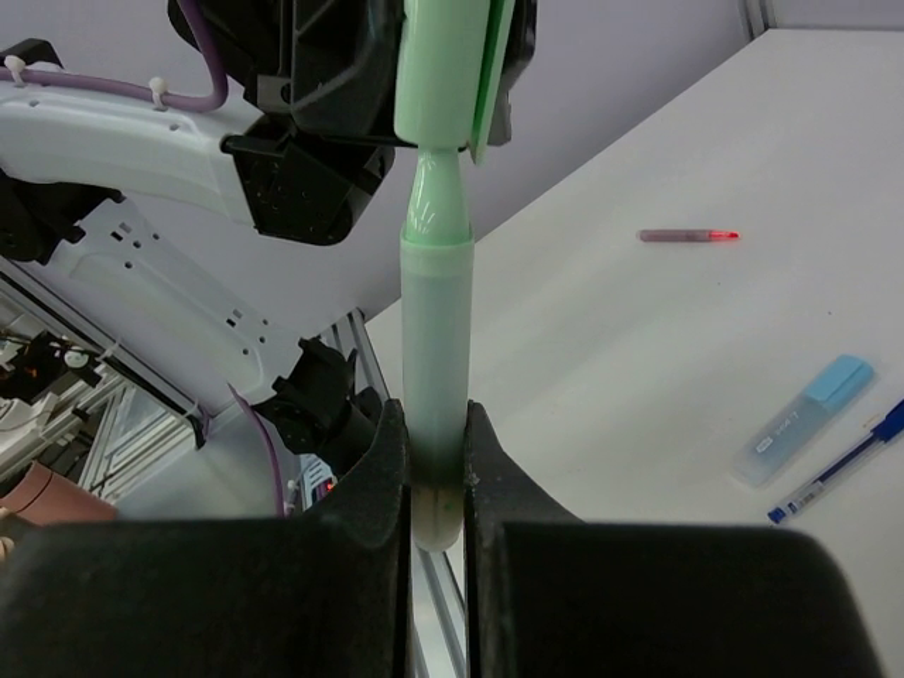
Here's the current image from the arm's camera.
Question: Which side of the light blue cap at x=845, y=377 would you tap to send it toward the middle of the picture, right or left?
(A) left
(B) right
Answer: (B) right

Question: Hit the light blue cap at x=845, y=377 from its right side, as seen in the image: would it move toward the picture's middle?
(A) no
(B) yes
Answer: (B) yes

